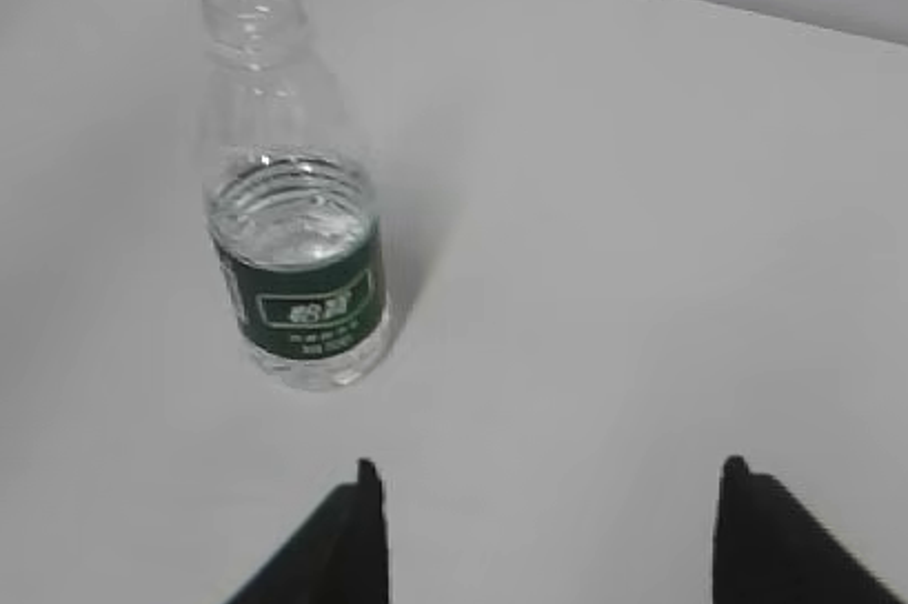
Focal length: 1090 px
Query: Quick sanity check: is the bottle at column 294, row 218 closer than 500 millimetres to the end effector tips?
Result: yes
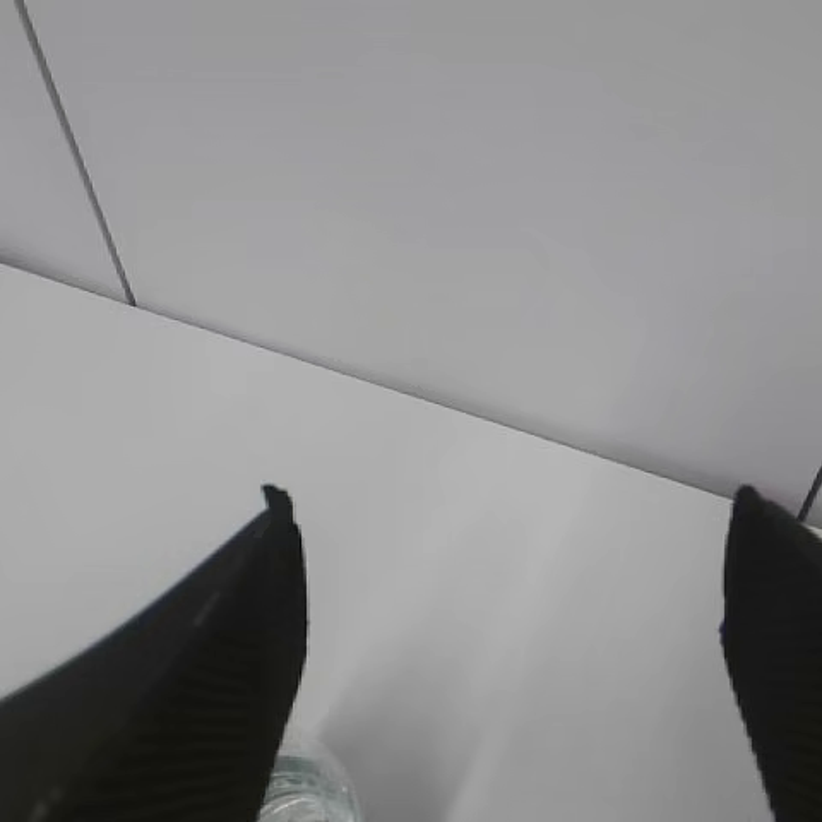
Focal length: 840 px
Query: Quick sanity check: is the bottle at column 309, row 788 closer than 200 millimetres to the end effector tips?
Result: yes
